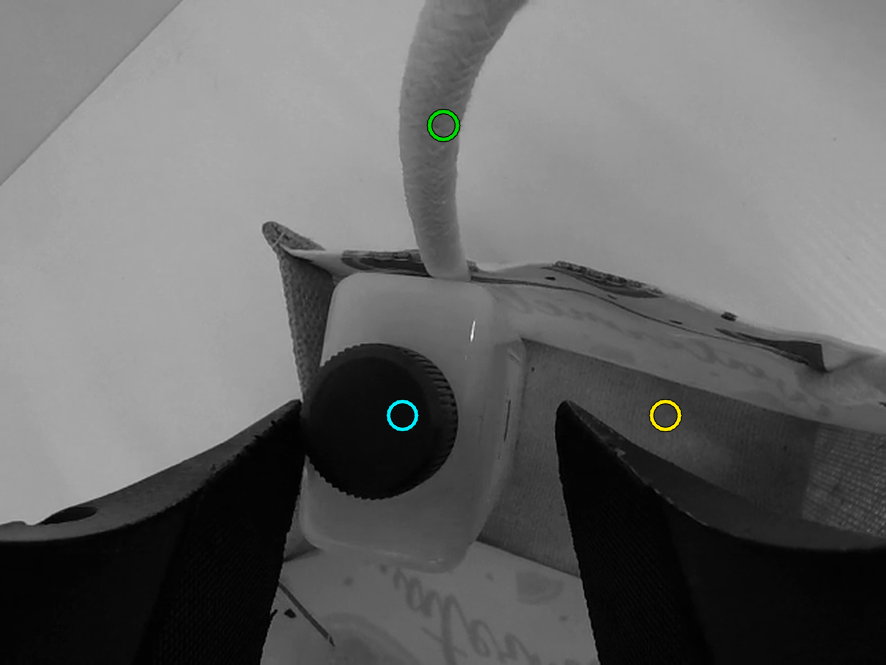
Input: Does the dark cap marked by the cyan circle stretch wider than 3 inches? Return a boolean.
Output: False
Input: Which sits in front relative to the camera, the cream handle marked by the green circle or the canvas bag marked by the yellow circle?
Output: The cream handle.
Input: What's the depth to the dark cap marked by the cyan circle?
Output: 4.8 inches.
